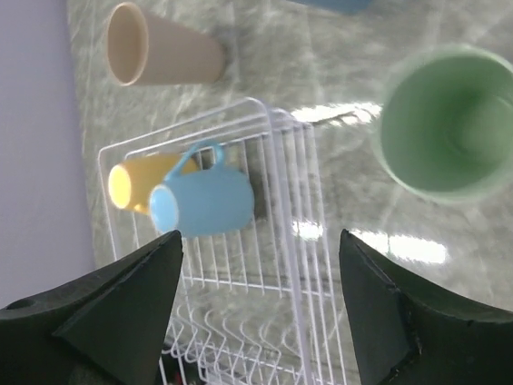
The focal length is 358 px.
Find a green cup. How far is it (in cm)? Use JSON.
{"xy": [455, 125], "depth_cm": 31.2}
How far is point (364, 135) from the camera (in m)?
0.370
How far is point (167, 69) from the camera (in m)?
0.404
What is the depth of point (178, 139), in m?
0.545
